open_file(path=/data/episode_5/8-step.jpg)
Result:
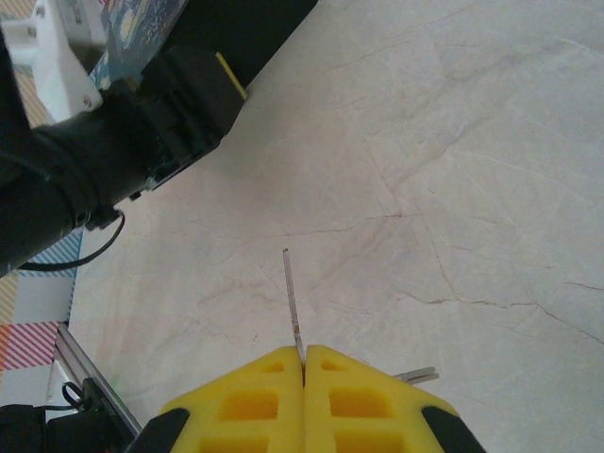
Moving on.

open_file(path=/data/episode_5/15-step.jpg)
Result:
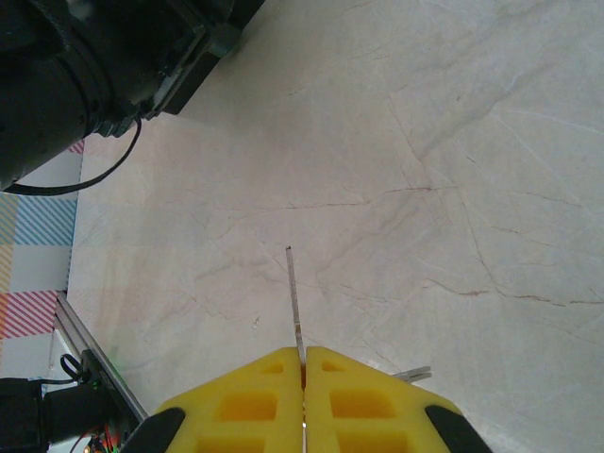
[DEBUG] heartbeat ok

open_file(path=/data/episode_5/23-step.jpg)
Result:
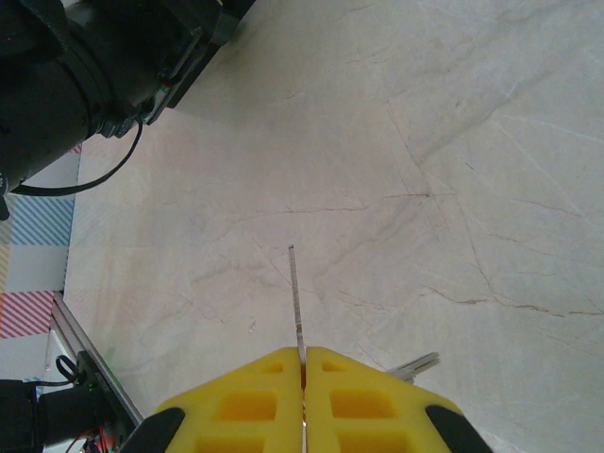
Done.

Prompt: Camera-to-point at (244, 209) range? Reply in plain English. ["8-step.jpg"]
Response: The point at (244, 209) sits 13.0 in from the camera.

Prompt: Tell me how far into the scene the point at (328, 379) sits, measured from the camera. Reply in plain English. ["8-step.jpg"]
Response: The point at (328, 379) has a depth from the camera of 2.9 in.

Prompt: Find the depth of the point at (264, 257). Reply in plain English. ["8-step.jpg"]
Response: The range from the camera to the point at (264, 257) is 12.0 in.

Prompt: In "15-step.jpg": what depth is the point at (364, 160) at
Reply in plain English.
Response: From where the picture was taken, the point at (364, 160) is about 8.4 in away.

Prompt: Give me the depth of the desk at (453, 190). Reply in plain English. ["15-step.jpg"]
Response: The distance between the lens and the desk at (453, 190) is 6.9 in.

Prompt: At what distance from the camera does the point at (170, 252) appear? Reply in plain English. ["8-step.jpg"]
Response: The estimated depth of the point at (170, 252) from the camera is 16.6 in.

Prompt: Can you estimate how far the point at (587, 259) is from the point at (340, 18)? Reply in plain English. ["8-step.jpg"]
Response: A straight line from the point at (340, 18) to the point at (587, 259) would be 8.8 in long.

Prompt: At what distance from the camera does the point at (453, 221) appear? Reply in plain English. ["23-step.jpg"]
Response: The distance between the lens and the point at (453, 221) is 6.8 in.

